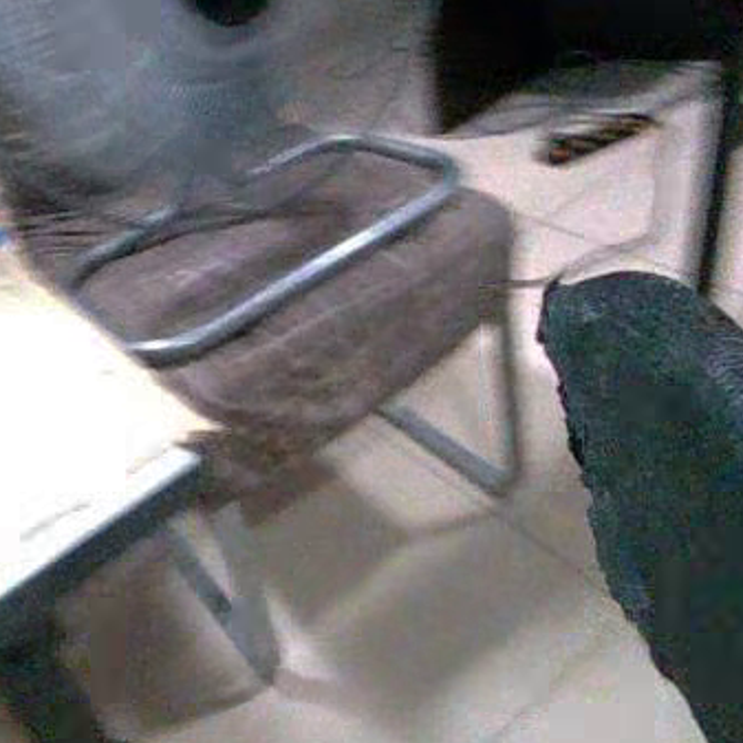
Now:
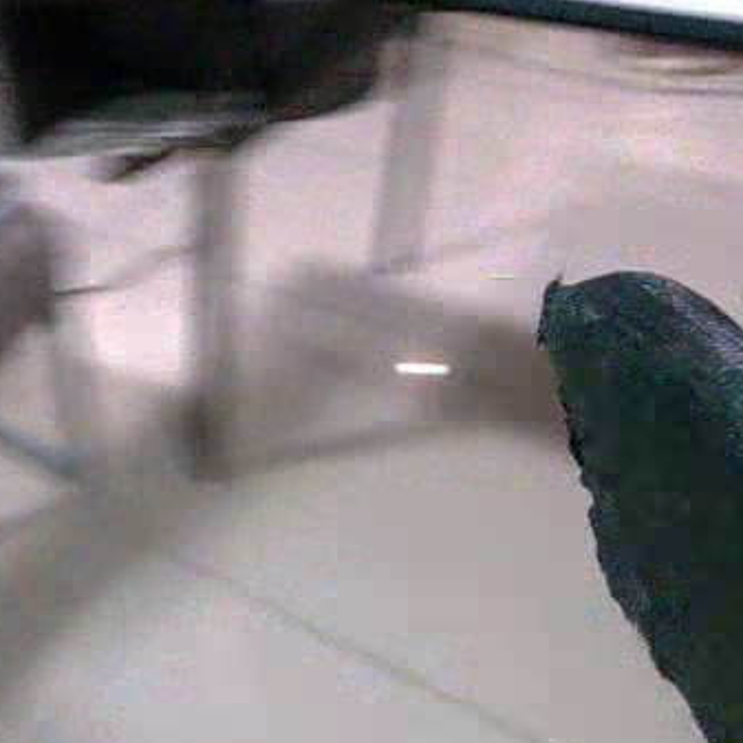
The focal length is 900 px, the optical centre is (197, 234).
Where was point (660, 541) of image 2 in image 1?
on the gripper
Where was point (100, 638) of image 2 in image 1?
[539, 680]
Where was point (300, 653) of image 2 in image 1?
out of view
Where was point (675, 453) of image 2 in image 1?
on the gripper
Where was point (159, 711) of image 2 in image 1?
out of view
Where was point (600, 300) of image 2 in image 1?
on the gripper
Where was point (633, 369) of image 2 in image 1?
on the gripper
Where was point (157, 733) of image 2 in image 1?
out of view
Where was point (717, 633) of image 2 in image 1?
on the gripper
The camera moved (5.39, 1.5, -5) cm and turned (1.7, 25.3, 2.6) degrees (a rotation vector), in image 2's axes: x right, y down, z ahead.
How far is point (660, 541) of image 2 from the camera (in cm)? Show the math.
Match in image 1: it moves with the camera, so can't triangulate
Depth ≈ 7.7 cm
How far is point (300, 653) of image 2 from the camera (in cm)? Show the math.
Match in image 1: out of view, so can't triangulate
Depth ≈ 89.9 cm
